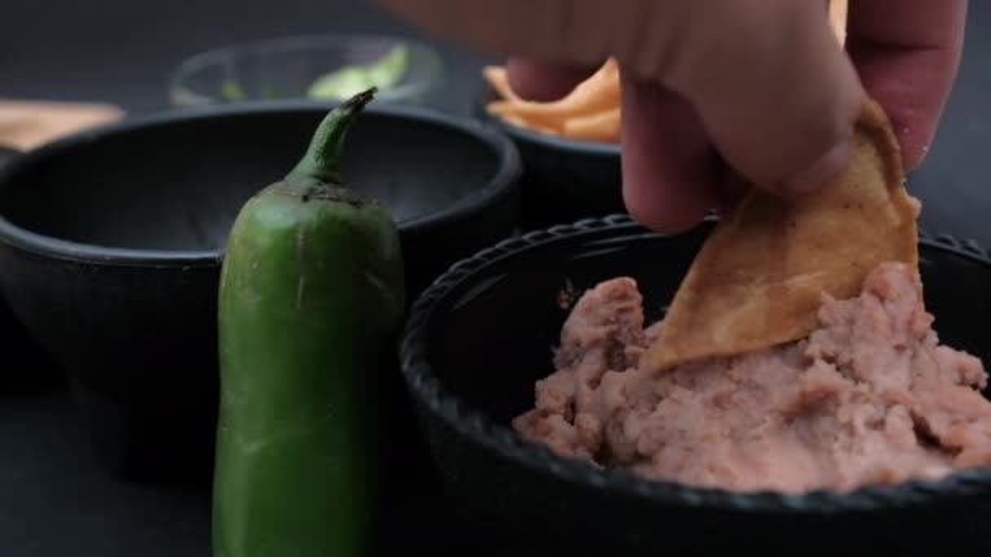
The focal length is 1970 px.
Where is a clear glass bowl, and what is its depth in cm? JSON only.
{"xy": [300, 70], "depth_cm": 79.0}
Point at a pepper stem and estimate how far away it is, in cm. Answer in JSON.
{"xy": [330, 142], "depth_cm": 42.1}
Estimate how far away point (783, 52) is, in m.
0.343
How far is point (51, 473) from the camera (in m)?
0.481
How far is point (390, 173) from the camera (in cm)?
51.9
